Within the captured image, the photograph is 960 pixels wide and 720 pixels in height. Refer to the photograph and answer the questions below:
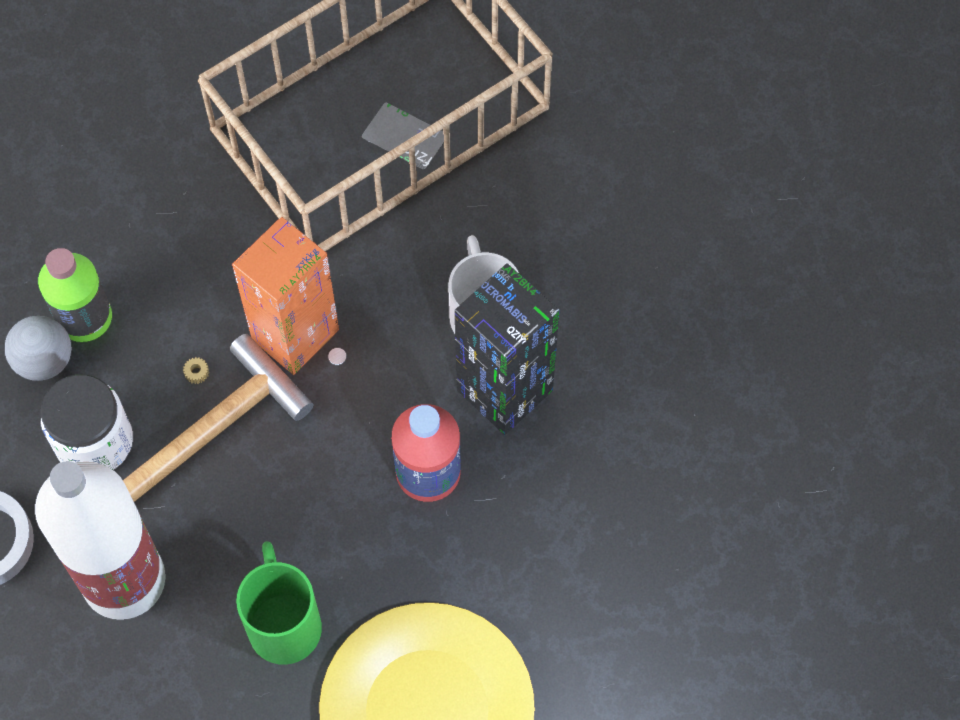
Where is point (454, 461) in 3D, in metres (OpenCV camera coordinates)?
(-0.026, 0.105, 2.055)

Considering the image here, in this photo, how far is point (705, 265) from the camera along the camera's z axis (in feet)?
7.321

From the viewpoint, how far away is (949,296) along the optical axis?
2.216 m

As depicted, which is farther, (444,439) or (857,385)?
(857,385)

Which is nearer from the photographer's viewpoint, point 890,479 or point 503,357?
point 503,357

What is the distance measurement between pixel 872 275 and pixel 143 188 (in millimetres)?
829

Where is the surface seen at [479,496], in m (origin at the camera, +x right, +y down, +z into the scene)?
(-0.001, 0.145, 2.123)

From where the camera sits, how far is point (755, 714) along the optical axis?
202.9 centimetres

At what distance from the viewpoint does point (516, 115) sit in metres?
2.271

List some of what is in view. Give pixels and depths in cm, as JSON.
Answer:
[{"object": "gear", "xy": [194, 365], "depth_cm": 217.6}]

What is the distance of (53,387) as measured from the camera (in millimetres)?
2071

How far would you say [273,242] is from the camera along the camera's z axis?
203.0cm

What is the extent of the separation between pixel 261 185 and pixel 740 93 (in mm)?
566

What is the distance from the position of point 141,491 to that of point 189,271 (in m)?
0.270

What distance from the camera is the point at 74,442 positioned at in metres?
2.048

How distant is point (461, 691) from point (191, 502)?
0.354 m

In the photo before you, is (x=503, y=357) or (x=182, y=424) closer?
(x=503, y=357)

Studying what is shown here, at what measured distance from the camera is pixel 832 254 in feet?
7.338
